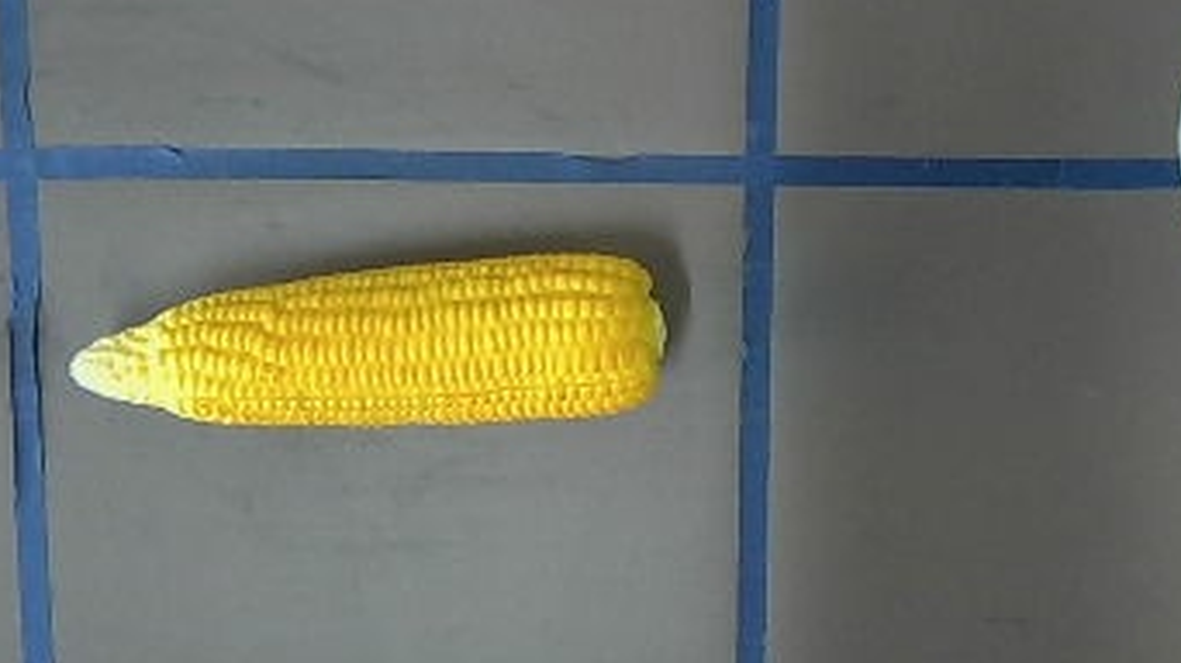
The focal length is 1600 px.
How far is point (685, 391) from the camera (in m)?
0.529
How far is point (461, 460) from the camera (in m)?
0.532
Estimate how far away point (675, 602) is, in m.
0.537
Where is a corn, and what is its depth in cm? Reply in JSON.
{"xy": [378, 343], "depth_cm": 48.0}
